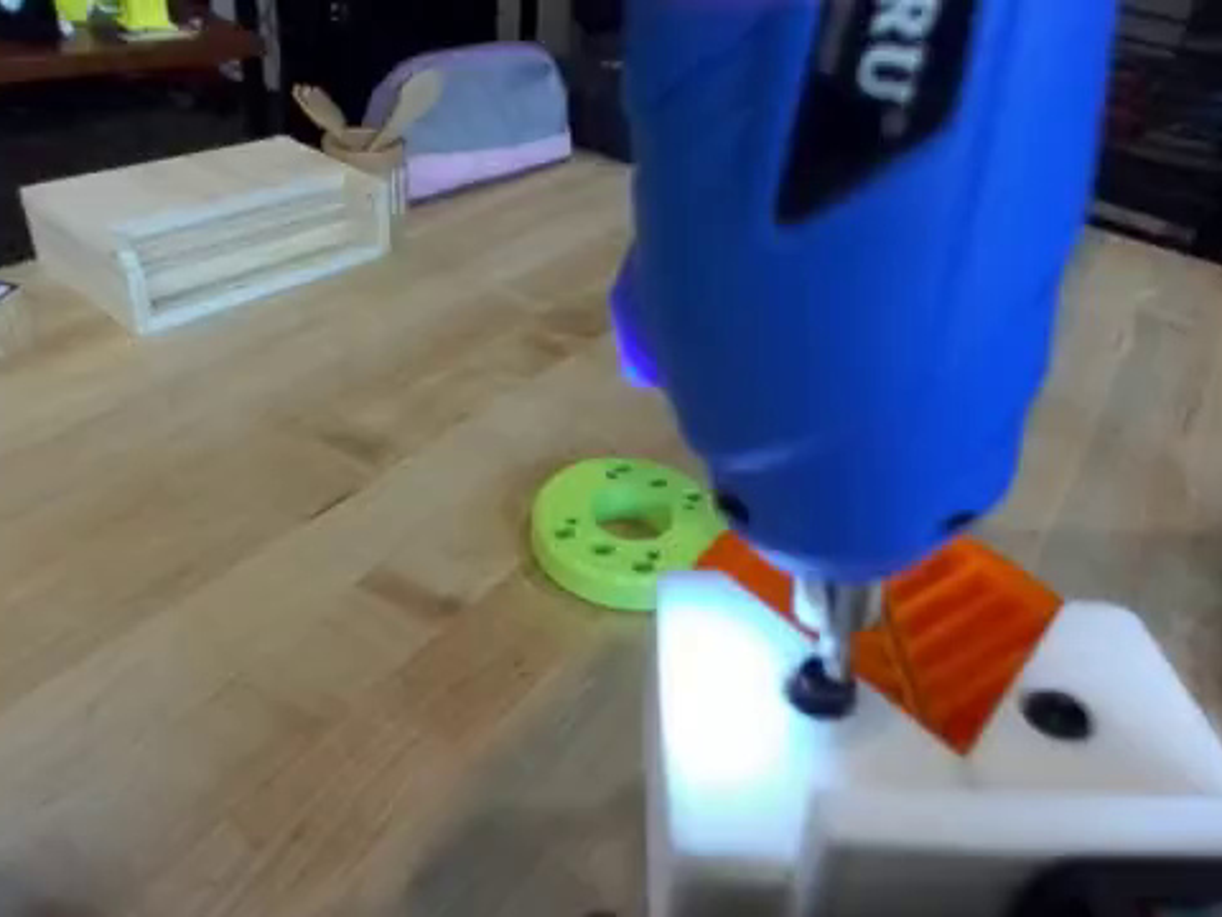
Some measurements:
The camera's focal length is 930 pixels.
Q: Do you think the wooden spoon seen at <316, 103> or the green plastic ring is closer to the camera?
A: It's the green plastic ring.
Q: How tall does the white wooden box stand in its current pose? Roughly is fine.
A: I'd say 54 mm.
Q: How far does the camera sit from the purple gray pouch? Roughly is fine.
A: The purple gray pouch sits about 775 mm away.
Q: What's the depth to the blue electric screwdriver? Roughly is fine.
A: Close to 84 mm.
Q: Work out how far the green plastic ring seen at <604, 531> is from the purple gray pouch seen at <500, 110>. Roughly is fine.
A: About 482 mm.
